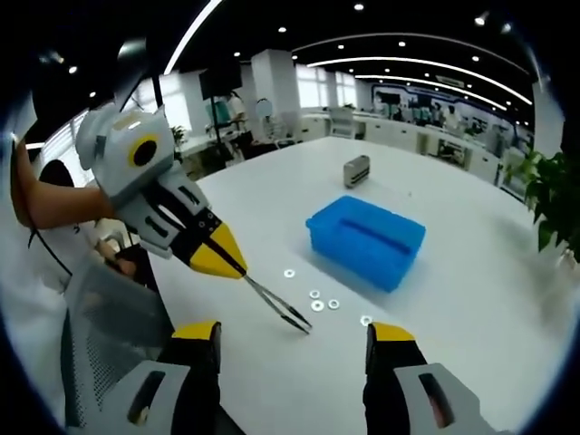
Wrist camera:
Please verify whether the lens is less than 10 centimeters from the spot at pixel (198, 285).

no

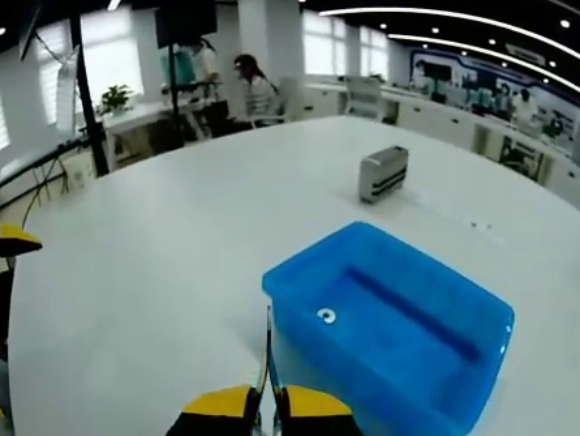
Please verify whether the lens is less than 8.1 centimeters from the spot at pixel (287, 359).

no

